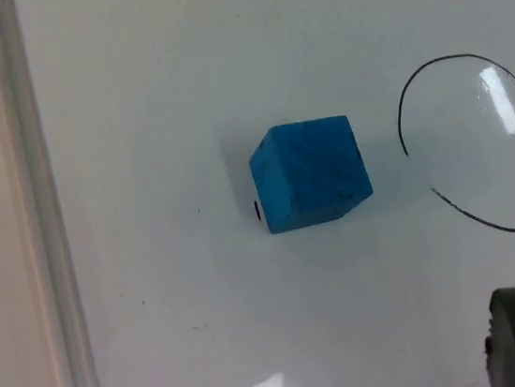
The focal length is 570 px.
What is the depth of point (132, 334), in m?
0.301
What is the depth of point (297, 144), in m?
0.319
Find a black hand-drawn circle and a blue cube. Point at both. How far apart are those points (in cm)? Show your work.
Black hand-drawn circle: at (464, 54), depth ~ 46.8 cm
Blue cube: at (306, 166), depth ~ 31.6 cm
Offset in the image plane ~ 15.8 cm
Depth offset = 46.8 - 31.6 = 15.2 cm
Distance = sqrt(offset in the image plane**2 + depth offset**2) = sqrt(15.8**2 + 15.2**2) = 21.9 cm
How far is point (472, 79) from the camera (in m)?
0.460
